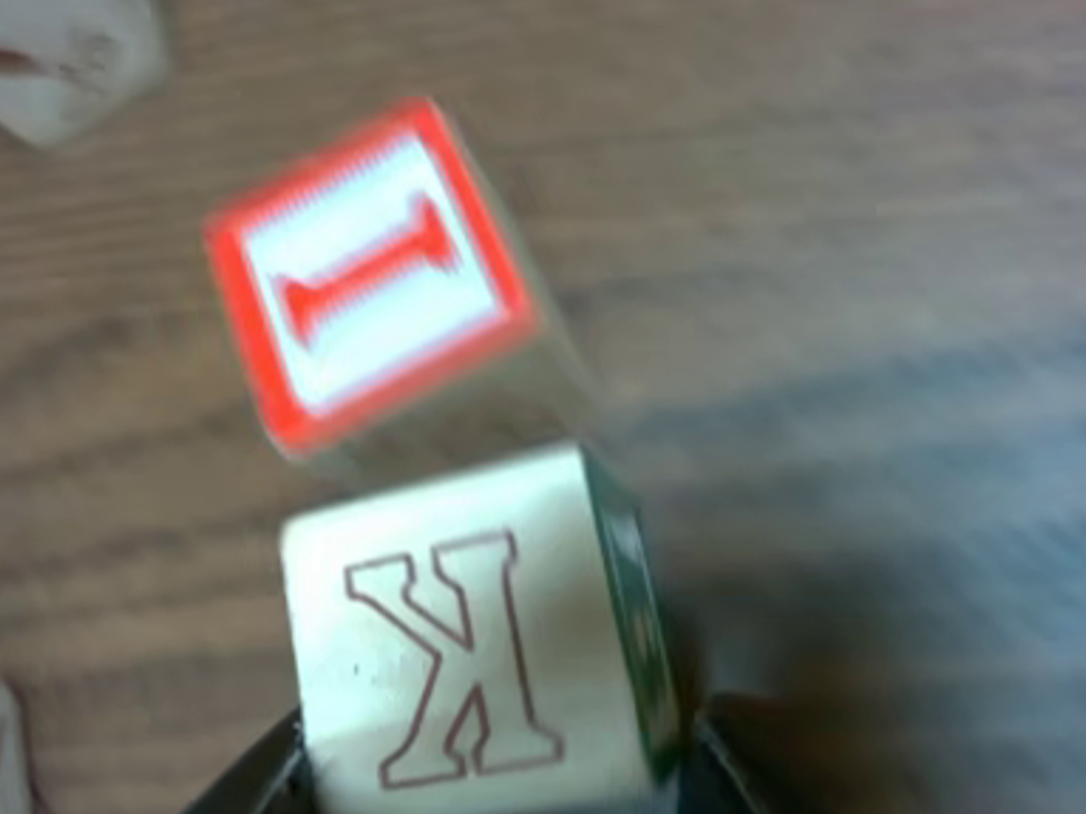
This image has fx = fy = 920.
Would a 0.06 m slot accommodate the red-bordered white cube at pixel (384, 299) widthwise? (Y/N)
Y
